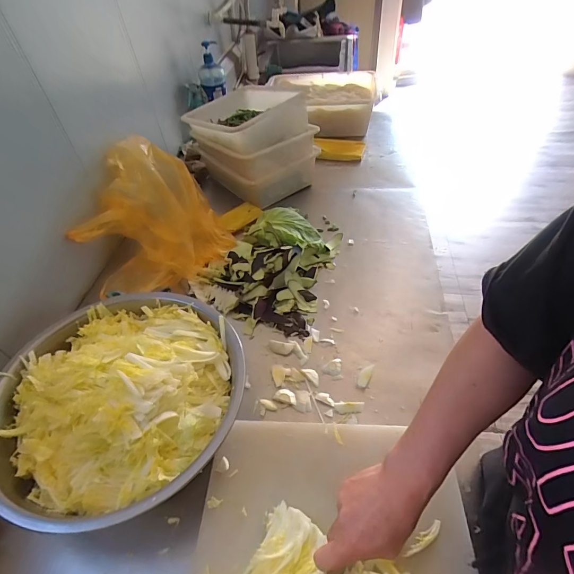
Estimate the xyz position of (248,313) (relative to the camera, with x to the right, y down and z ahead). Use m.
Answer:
(-0.080, 0.054, 0.748)

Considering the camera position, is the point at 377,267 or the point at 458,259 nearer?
the point at 377,267

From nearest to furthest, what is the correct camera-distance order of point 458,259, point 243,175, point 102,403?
point 102,403
point 243,175
point 458,259

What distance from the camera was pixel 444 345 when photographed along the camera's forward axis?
67.0cm

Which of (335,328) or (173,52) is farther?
(173,52)

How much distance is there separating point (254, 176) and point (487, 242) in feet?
5.09

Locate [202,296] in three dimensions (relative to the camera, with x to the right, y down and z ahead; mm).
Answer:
(-182, 21, 786)

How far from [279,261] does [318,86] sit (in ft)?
2.71

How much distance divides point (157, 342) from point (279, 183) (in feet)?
1.84

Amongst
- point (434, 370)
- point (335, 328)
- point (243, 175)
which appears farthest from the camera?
point (243, 175)

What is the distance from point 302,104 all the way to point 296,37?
1.03 metres

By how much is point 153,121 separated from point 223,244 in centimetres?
55.7

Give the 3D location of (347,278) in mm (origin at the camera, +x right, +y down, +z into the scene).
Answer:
(134, -18, 811)

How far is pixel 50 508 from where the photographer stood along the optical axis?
18.12 inches

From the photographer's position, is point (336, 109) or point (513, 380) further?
point (336, 109)

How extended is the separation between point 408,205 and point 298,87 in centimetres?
66.2

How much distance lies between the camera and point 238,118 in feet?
3.17

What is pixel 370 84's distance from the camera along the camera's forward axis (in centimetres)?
125.0

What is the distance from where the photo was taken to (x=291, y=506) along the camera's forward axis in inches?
19.41

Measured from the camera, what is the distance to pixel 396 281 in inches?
31.01

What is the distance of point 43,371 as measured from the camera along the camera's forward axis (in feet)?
1.86

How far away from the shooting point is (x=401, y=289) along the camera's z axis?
2.536ft

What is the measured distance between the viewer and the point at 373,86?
4.171ft
